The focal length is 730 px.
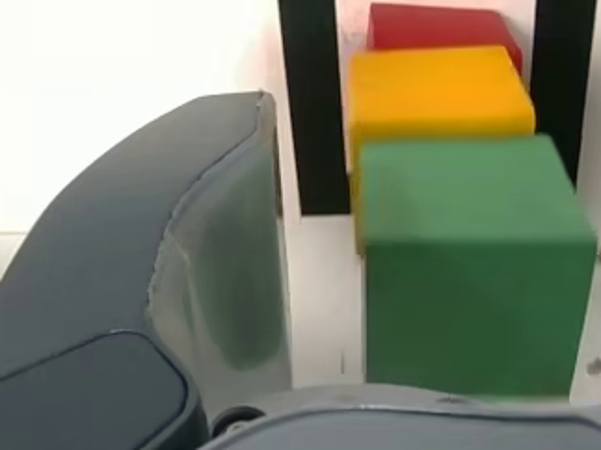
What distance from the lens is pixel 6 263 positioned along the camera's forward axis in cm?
29.5

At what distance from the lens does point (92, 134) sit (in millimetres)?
258

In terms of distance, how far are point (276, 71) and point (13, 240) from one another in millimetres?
131

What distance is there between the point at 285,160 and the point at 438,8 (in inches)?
2.94

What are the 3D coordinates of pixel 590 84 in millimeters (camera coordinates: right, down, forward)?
(94, -46, 236)

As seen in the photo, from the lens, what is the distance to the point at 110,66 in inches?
9.53

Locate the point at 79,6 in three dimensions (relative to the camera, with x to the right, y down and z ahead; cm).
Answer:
(-7.3, -7.2, 23.0)

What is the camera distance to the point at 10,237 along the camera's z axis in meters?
0.29

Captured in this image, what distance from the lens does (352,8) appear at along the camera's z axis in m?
0.23

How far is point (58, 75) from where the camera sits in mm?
245

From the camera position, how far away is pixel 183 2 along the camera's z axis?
0.748 ft

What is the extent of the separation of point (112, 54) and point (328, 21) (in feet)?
0.24

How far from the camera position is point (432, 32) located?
0.22 m

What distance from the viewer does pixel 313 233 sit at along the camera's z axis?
27.6 centimetres

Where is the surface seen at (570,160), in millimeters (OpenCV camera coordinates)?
(92, -22, 252)
